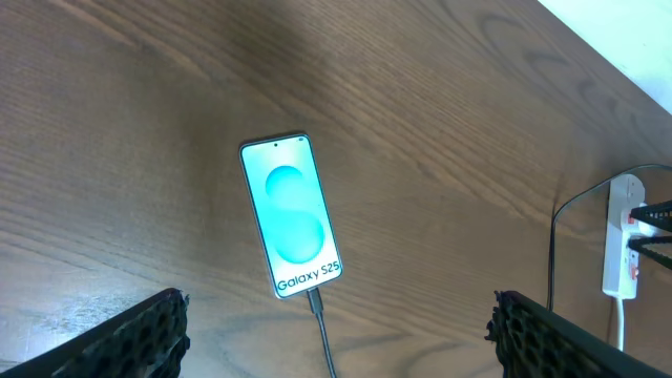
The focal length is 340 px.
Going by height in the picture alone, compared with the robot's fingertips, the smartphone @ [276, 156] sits higher.
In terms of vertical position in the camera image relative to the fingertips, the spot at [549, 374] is further down.
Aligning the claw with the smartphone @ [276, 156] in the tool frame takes 5.8 centimetres to the left and 4.1 centimetres down.
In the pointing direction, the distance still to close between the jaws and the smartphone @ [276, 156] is 22.9 centimetres.
